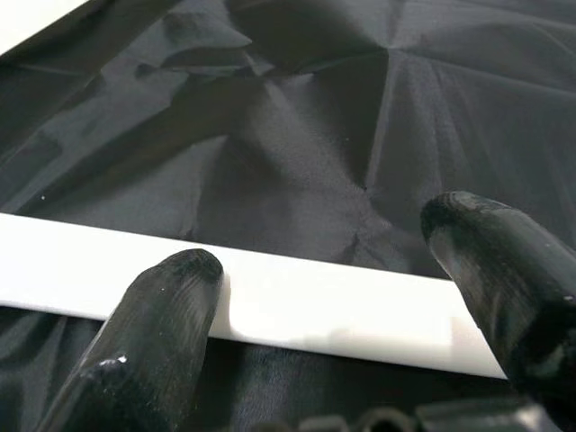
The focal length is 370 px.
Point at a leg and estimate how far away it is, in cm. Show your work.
Pixel: (297, 310)
Edge pixels: (246, 341), (259, 253)
Apparent size = sqrt((259 - 246)^2 + (341 - 253)^2) = 89 px
Actual size: about 2.7 cm
Depth = focal length * actual size / apparent size = 370 * 2.7 / 89 = 11.2 cm
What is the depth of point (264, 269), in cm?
11.6
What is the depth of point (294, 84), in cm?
19.3
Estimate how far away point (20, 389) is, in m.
0.110
